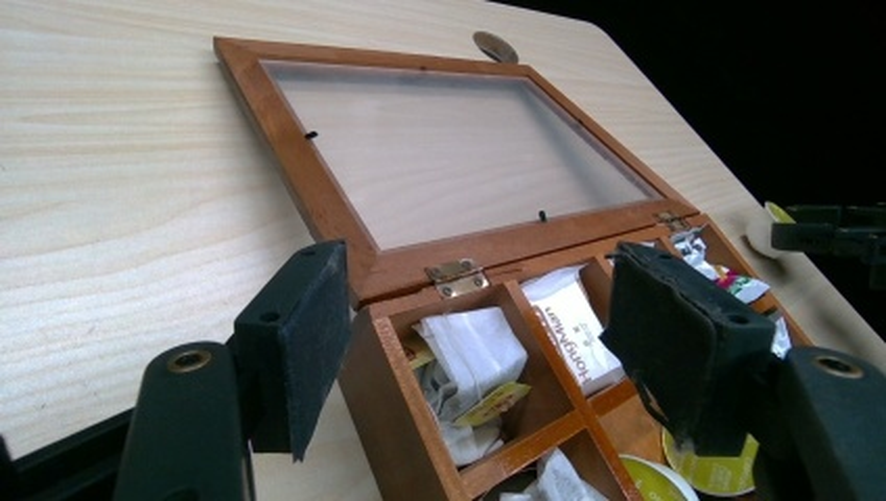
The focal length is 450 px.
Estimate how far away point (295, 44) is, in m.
0.28
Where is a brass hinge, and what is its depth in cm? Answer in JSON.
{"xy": [456, 276], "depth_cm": 18.0}
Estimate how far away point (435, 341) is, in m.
0.16
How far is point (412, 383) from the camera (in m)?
0.14
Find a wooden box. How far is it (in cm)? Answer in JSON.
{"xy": [450, 168], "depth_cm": 29.7}
